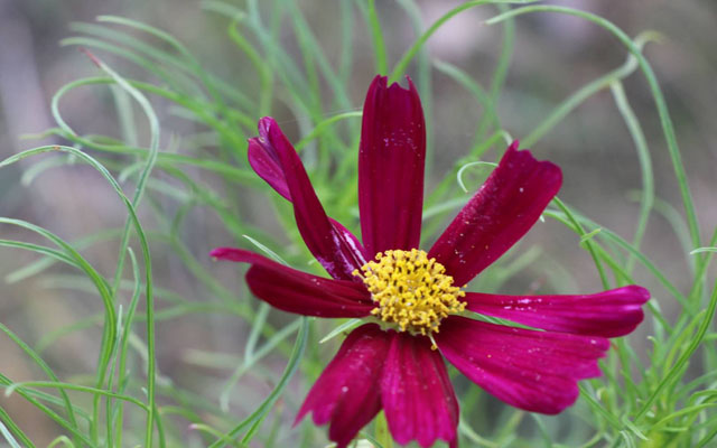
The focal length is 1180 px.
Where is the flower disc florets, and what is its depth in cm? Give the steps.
Location: (410, 290)
Opposite edges: (363, 266), (457, 313)
Span in the image = sqrt((457 - 363)^2 + (313 - 266)^2) = 105 px
Actual span ≈ 1.4 cm
Depth = focal length * actual span / span in the image = 1180 * 1.4 / 105 = 15.7 cm
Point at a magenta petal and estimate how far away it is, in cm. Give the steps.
Location: (569, 310)
Opposite edges: (466, 308), (641, 313)
Span in the image = sqrt((641 - 466)^2 + (313 - 308)^2) = 175 px
Actual span ≈ 2.2 cm
Depth = focal length * actual span / span in the image = 1180 * 2.2 / 175 = 14.8 cm
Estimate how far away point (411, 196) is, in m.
0.169
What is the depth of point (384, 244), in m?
0.170
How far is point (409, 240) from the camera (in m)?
0.170
